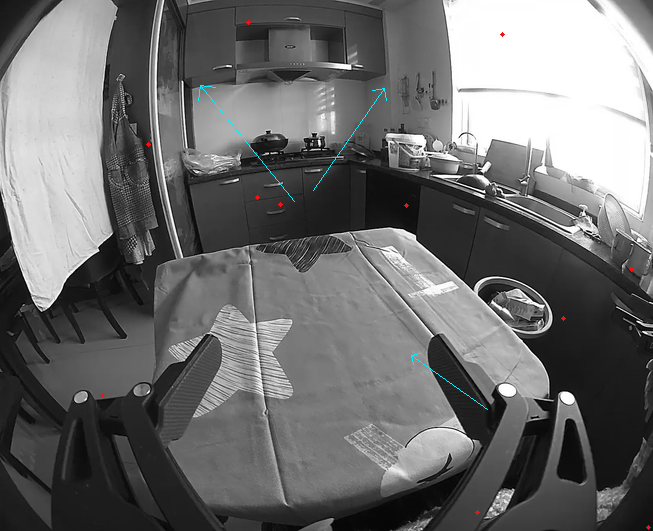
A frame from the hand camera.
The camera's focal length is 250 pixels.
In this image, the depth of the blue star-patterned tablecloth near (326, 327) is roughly 0.392 meters.
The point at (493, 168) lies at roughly 1.157 meters from the camera.
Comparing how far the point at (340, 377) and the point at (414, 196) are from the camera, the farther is the point at (414, 196).
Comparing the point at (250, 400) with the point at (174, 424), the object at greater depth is the point at (250, 400).
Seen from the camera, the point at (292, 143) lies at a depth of 2.155 meters.
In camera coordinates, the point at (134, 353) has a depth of 1.148 meters.
